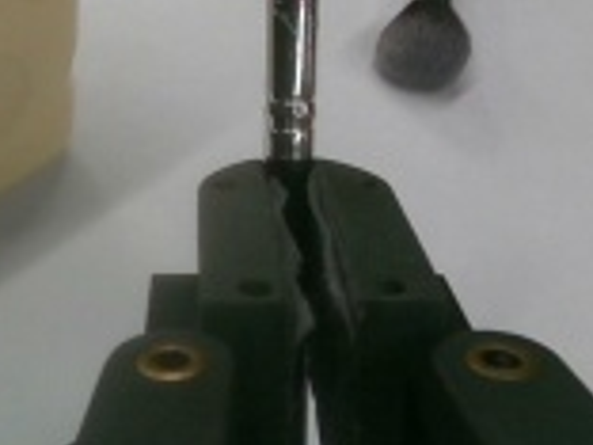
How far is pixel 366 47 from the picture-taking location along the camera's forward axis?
32.9 centimetres

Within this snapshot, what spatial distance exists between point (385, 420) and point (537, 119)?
261 millimetres

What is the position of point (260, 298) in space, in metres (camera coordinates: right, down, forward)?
(-0.004, 0.007, 0.077)

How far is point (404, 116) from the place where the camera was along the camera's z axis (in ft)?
1.006

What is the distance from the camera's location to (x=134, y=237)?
0.804 ft

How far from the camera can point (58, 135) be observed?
9.59 inches

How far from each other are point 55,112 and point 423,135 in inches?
5.29

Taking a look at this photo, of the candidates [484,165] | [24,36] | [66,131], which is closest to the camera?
[24,36]

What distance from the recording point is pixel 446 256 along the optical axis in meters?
0.267

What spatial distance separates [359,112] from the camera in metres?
0.304

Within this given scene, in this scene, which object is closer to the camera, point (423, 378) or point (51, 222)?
point (423, 378)

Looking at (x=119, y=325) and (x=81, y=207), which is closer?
(x=119, y=325)

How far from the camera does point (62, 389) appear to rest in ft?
0.688

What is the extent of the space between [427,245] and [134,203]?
9.3 cm

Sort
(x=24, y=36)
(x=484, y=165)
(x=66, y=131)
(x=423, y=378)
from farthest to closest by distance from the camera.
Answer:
(x=484, y=165) → (x=66, y=131) → (x=24, y=36) → (x=423, y=378)

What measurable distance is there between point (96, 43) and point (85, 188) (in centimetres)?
7.2

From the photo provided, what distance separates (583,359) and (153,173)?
0.141m

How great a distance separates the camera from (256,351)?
78 mm

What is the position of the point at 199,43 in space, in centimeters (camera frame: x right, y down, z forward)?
(-3.7, -6.8, 31.0)

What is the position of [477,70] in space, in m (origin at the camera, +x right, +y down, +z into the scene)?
(0.071, -0.061, 0.334)

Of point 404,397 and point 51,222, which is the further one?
point 51,222

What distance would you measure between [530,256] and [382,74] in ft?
0.301

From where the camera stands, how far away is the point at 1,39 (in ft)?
0.639
